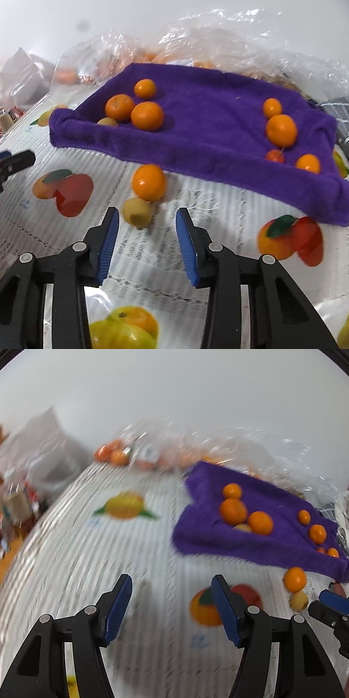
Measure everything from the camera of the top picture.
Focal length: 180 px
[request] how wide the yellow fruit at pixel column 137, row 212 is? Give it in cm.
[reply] 2.6 centimetres
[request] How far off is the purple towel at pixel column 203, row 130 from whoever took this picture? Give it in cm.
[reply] 21.5 centimetres
